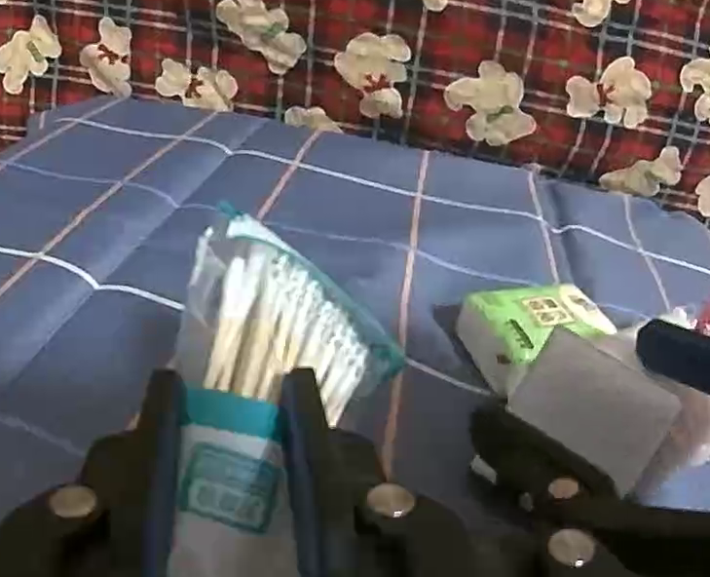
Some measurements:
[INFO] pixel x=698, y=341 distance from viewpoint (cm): 17
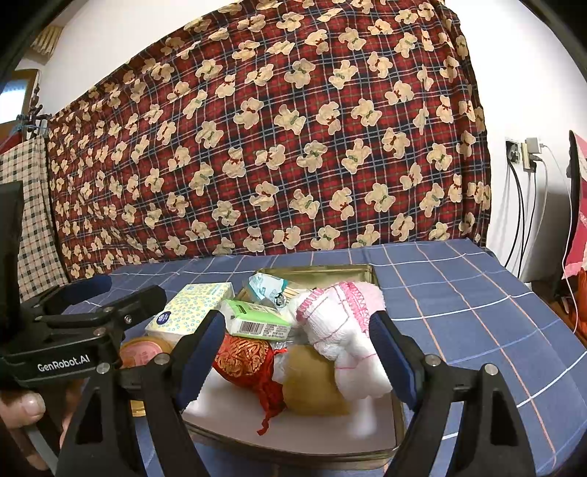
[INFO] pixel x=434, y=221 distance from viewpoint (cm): 51
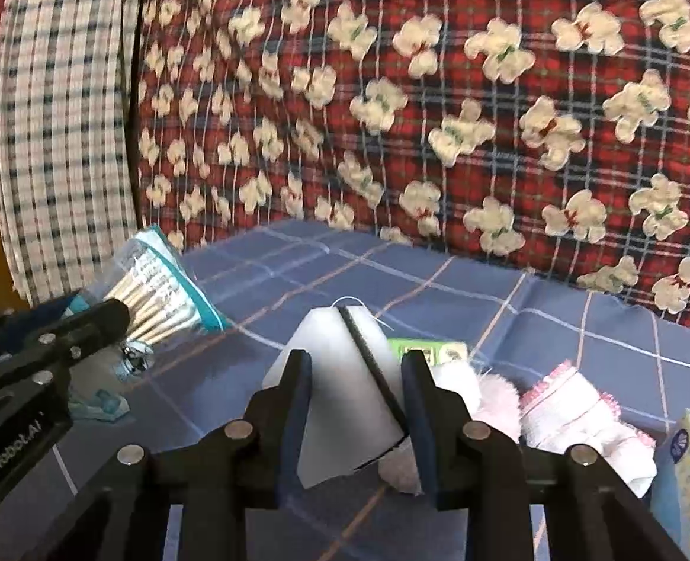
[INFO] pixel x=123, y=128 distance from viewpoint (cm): 68
